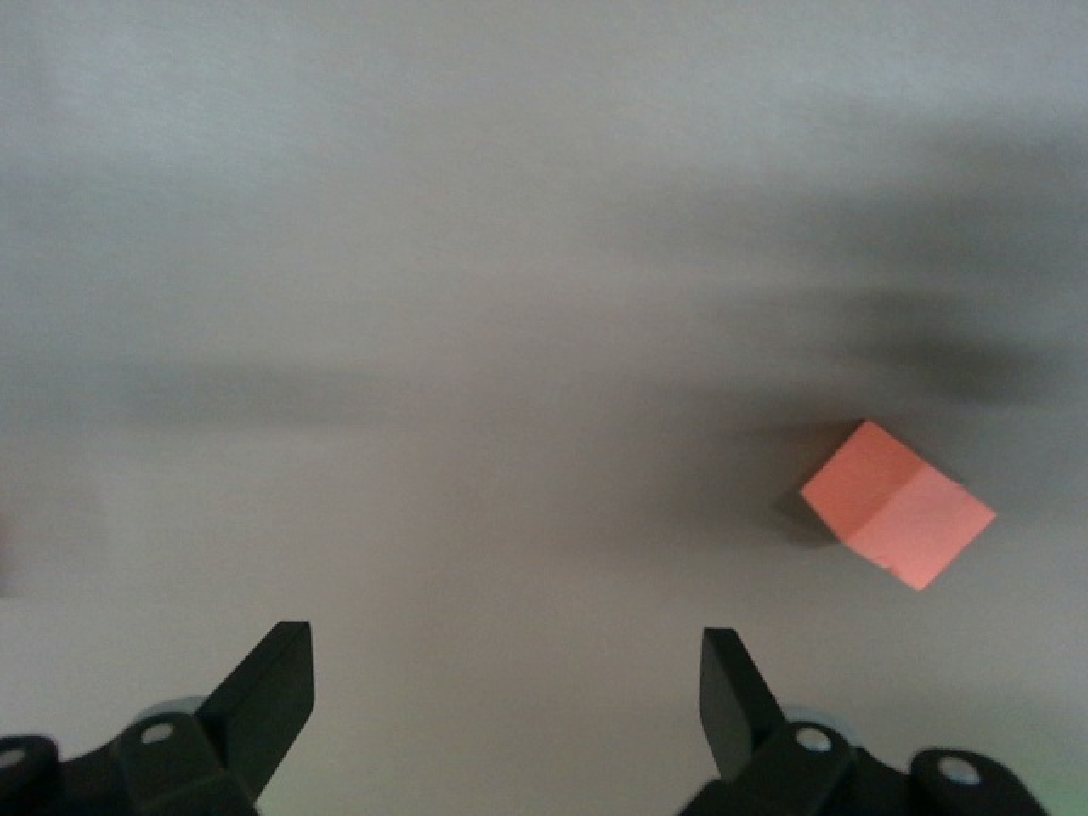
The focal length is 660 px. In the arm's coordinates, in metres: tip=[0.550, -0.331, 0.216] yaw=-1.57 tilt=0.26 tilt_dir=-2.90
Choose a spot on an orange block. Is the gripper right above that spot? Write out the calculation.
Orange block: at (889, 505)
Spot straight below the gripper: (504, 394)
Gap right in the picture ≈ 0.201 m
Gap up in the picture ≈ -0.052 m
Picture right, in the arm's axes = (cos(yaw), sin(yaw)) = (cos(-1.57), sin(-1.57)) = (0.001, -1.000)
Picture up, in the arm's axes = (-sin(yaw), cos(yaw)) = (1.000, 0.001)
Move = gap right * picture right + gap up * picture up = 0.201 * (0.001, -1.000) + (-0.052) * (1.000, 0.001) = (-0.052, -0.201) m
New position = tip + move = (0.550, -0.331) + (-0.052, -0.201) = (0.498, -0.532) m
Length of the move = sqrt((-0.052)^2 + (-0.201)^2) = 0.208 m
Lined up (within 0.02 m)? 0.208 >= 0.02, so no
